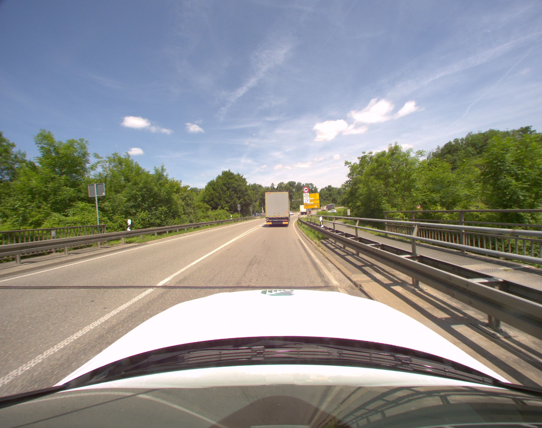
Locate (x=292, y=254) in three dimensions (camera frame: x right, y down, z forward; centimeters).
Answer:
(64, 151, 740)

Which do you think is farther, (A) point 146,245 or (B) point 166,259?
(A) point 146,245

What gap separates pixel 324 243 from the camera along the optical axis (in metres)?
9.21

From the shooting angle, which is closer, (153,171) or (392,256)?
(392,256)

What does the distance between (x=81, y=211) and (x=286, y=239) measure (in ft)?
38.2

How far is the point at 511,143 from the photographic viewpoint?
310 inches

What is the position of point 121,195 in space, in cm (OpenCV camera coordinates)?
(-1067, -115, 1412)

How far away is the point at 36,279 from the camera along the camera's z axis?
4797mm

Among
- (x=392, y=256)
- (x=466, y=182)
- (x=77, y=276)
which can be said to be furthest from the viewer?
(x=466, y=182)

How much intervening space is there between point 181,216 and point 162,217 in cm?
392

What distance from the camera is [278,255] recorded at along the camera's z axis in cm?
724

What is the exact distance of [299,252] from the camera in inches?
309

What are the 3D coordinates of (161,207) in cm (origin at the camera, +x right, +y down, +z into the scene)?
(-967, -44, 1733)

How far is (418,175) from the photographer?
12315 millimetres

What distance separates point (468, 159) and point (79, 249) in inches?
716

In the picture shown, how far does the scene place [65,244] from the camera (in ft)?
23.2

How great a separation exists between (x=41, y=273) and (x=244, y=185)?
4269cm

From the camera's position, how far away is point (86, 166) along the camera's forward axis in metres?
12.4

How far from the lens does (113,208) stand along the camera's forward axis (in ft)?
42.9

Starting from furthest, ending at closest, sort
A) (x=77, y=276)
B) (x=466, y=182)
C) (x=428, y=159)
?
(x=428, y=159), (x=466, y=182), (x=77, y=276)

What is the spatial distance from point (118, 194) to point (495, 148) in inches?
770

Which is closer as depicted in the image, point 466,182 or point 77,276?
point 77,276

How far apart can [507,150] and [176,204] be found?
850 inches
